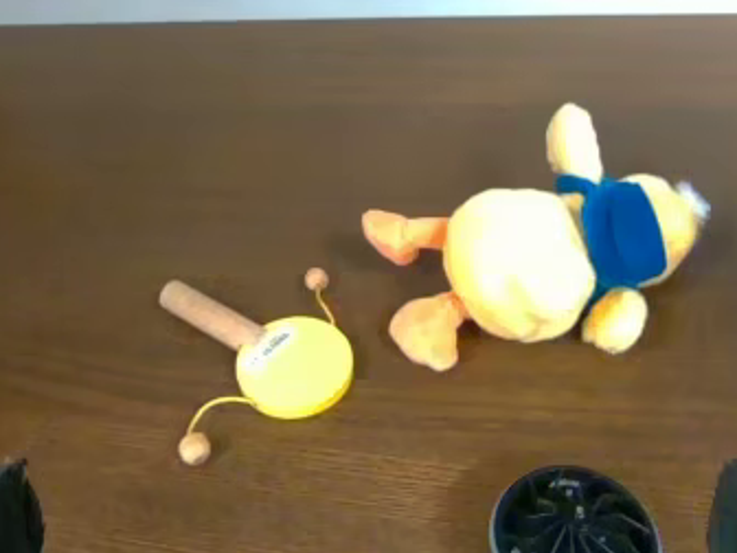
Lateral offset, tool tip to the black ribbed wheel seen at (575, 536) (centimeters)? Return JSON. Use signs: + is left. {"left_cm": -6.1}
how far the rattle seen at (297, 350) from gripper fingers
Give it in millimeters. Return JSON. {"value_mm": 216}
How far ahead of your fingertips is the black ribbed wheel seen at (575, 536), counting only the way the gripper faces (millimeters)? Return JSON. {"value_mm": 87}
